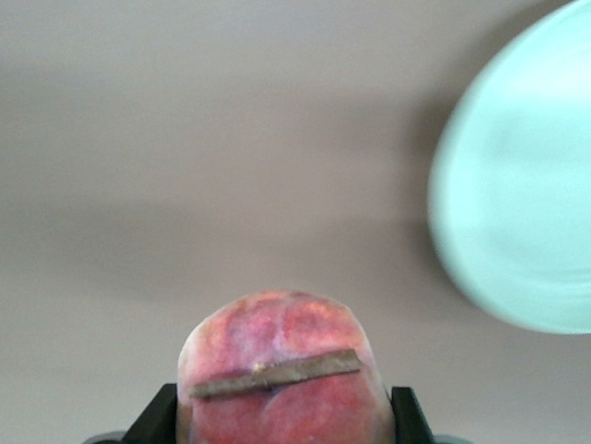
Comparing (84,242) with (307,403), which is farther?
(84,242)

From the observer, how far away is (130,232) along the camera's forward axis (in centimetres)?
33.5

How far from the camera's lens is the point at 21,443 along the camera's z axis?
1.399 feet

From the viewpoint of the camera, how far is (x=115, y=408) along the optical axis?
401 millimetres

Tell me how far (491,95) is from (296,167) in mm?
131

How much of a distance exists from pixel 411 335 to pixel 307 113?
19.0 cm

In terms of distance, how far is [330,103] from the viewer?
288 millimetres

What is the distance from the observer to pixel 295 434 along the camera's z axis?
11.7cm

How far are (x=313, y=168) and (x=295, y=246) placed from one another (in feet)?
0.196

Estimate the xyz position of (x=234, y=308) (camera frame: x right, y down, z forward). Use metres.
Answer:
(-0.020, 0.029, 0.151)

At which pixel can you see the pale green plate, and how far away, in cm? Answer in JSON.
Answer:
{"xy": [571, 170], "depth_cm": 28.7}

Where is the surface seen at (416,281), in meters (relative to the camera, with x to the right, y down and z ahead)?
(0.092, 0.045, 0.331)

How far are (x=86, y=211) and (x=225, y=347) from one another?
0.237 meters

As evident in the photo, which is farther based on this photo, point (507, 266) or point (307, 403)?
point (507, 266)

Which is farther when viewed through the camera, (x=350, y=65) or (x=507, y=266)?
(x=507, y=266)

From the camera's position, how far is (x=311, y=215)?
1.043 feet

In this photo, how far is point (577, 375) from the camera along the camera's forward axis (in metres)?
0.350

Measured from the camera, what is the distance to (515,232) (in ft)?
0.998
